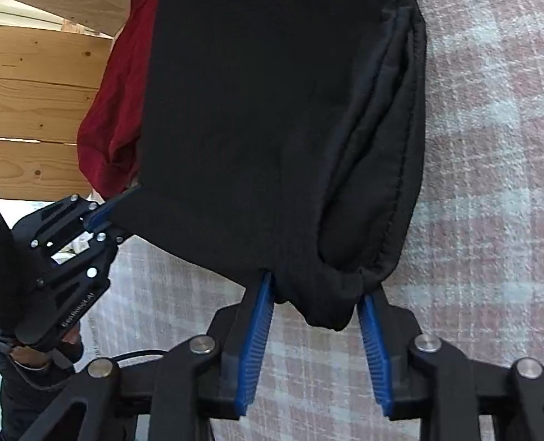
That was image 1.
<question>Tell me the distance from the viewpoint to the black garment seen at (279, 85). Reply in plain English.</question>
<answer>The black garment seen at (279, 85) sits about 0.172 m away.</answer>
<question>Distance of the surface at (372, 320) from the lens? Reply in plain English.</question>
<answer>Roughly 0.092 m from the viewpoint.</answer>
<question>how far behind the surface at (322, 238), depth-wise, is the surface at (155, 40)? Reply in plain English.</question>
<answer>Around 0.119 m deeper.</answer>
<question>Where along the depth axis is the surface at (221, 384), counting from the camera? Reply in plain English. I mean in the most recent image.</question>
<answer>The surface at (221, 384) sits about 0.071 m away.</answer>
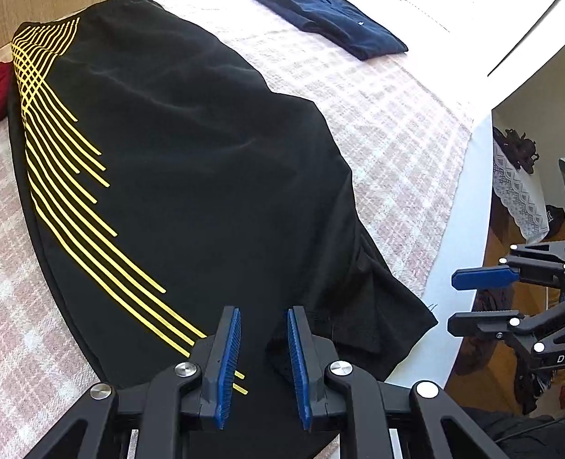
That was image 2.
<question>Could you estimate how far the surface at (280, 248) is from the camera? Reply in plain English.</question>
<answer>0.182 m.</answer>
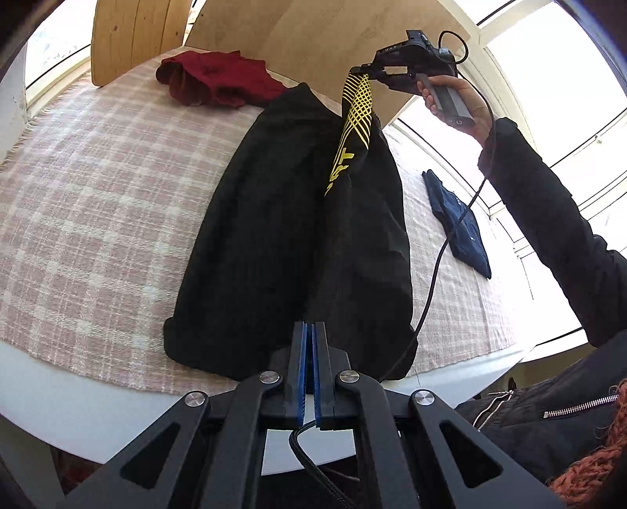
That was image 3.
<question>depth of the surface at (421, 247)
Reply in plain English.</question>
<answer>0.374 m, roughly.</answer>
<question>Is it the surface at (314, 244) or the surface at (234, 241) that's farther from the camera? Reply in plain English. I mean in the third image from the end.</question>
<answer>I think the surface at (234, 241).</answer>
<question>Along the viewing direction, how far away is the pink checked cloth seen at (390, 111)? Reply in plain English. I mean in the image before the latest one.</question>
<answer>It's roughly 0.323 m from the lens.</answer>
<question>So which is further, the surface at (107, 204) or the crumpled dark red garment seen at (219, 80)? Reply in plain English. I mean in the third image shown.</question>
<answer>Looks like the crumpled dark red garment seen at (219, 80).</answer>
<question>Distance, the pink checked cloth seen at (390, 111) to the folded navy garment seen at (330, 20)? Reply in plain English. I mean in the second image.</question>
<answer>Roughly 0.204 m.</answer>
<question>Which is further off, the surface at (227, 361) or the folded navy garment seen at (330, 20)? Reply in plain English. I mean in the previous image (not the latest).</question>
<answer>It would be the folded navy garment seen at (330, 20).</answer>
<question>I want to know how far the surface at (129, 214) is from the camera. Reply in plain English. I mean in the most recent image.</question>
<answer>Its depth is about 0.154 m.</answer>
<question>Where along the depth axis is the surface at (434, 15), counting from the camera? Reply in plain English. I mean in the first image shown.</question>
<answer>It's about 0.117 m away.</answer>
